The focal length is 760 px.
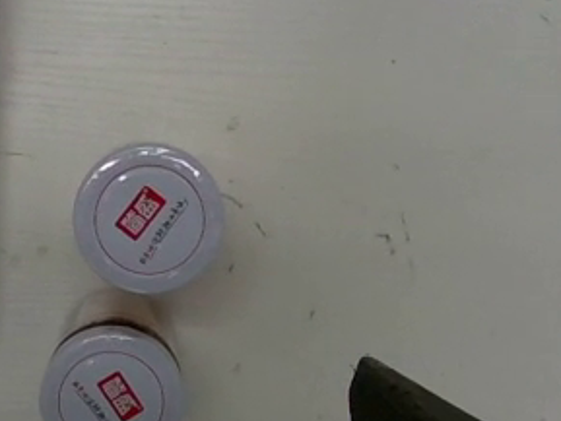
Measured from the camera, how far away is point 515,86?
42.6cm

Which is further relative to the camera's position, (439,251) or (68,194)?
(439,251)

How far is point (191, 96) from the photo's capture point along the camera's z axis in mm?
395

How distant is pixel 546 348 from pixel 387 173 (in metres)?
0.14

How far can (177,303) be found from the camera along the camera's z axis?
1.322 feet

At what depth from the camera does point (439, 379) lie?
1.424 ft

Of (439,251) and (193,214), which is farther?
(439,251)

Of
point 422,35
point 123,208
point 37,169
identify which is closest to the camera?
point 123,208

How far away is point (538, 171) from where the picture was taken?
433mm

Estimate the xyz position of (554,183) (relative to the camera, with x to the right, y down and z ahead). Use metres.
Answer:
(0.143, -0.013, 0.435)

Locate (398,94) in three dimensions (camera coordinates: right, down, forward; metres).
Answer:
(0.059, -0.059, 0.415)

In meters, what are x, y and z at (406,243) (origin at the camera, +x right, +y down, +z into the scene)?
(0.066, 0.018, 0.423)

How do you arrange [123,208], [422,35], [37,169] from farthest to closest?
1. [422,35]
2. [37,169]
3. [123,208]

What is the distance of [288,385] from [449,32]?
7.98 inches

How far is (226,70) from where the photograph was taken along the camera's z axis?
39.8 cm

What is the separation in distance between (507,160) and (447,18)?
0.264ft

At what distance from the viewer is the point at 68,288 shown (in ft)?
1.28

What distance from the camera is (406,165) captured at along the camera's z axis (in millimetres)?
419

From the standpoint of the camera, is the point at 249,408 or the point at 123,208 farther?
the point at 249,408

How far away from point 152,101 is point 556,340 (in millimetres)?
257

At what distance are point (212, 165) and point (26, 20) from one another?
0.12m

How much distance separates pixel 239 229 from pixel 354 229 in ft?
0.20

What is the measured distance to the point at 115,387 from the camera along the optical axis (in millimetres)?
305
